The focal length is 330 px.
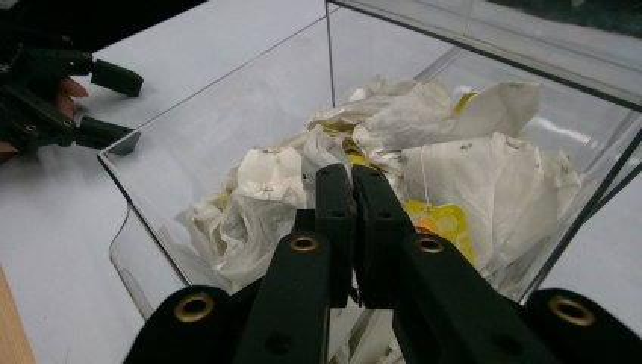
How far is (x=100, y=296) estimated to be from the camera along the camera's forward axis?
200mm

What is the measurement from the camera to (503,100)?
0.144m

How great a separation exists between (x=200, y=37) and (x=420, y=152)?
13.30 inches

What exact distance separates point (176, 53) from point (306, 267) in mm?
381

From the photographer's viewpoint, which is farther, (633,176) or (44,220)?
(44,220)

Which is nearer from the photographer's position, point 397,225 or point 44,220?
point 397,225

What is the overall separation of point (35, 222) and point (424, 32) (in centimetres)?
28.8

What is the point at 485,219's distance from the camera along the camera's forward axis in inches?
5.43

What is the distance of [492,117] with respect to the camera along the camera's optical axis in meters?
0.149

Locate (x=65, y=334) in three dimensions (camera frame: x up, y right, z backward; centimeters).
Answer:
(-8.8, -14.7, -18.8)

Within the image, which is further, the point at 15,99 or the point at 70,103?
the point at 70,103

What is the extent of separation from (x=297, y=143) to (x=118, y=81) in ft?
0.762

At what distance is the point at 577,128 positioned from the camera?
0.804 ft

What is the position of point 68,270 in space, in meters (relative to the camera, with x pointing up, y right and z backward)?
(-0.058, -0.164, -0.212)

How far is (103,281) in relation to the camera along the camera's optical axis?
205mm

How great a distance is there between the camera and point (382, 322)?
122 millimetres

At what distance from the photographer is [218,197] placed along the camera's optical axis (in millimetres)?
172

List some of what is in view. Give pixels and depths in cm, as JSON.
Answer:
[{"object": "crumpled tea bags", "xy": [423, 163], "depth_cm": 15.2}]
